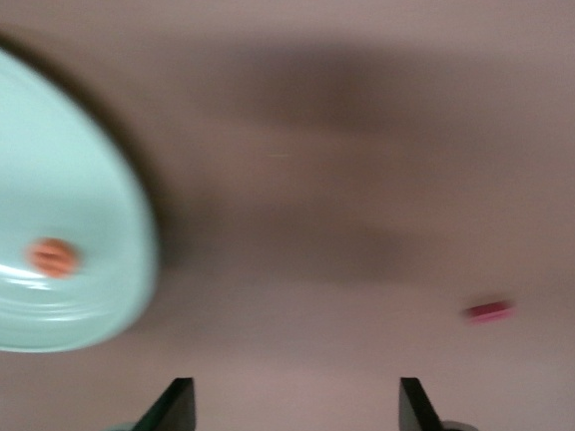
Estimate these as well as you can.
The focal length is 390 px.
Quick one: is the gripper right or left of the green plate at (60, 170) in the frame?
A: right B: left
=> A
Which lateral side of the orange letter, as seen in the photo, are the fingertips on?
A: left B: right
=> B
Which way in the image, up or down, should the robot move the orange letter to put it at the green plate at (60, 170)?
A: up B: down
=> A
Picture the gripper moving 2.7 inches forward the way it points: would its fingertips end up short of the green plate at (60, 170)?
A: Yes B: No
=> B
